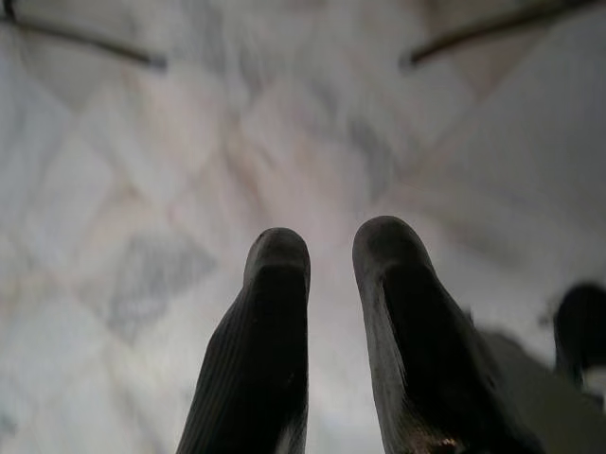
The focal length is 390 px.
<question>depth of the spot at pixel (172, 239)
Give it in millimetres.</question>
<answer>717 millimeters</answer>
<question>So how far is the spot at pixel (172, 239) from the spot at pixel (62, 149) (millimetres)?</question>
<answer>337 millimeters</answer>
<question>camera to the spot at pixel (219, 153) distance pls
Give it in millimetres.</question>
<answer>699 millimeters</answer>
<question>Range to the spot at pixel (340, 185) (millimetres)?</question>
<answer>659 millimeters</answer>
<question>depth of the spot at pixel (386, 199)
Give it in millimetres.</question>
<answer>647 millimeters</answer>
